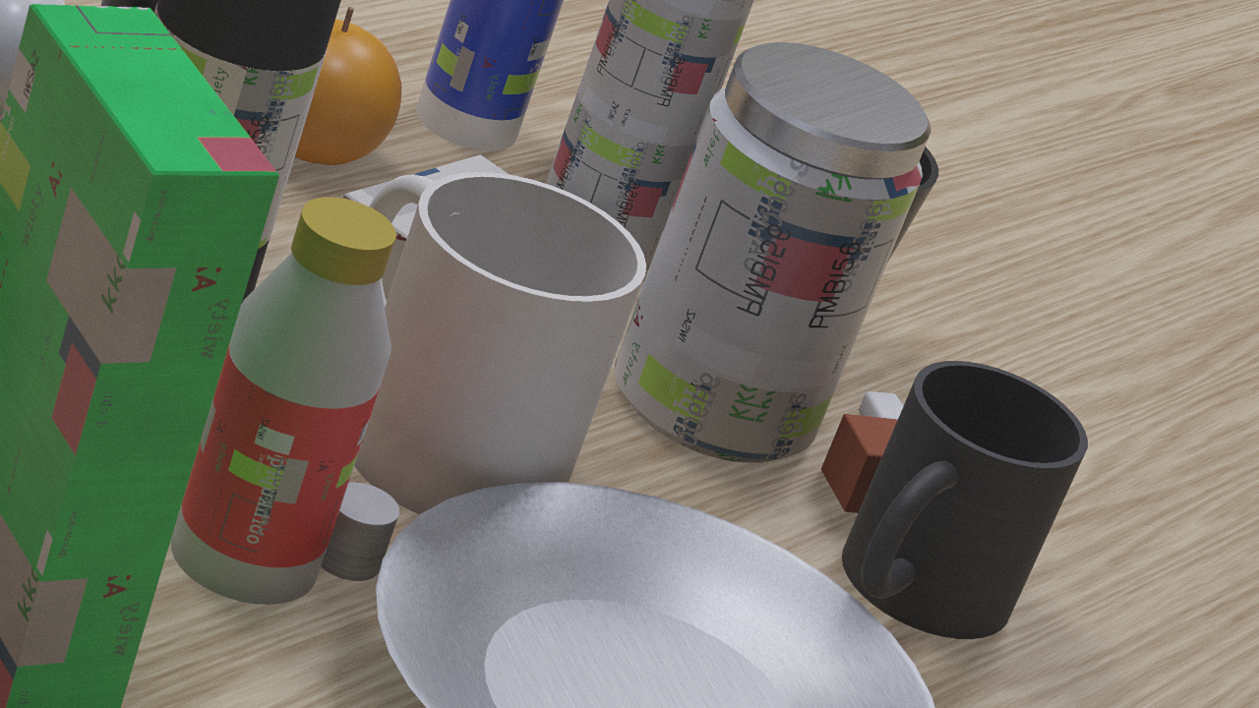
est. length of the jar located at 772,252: 6 in.
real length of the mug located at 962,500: 4 in.
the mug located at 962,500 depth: 45 in.
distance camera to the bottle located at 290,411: 40 in.
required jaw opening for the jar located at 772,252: 3 in.
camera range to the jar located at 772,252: 46 in.
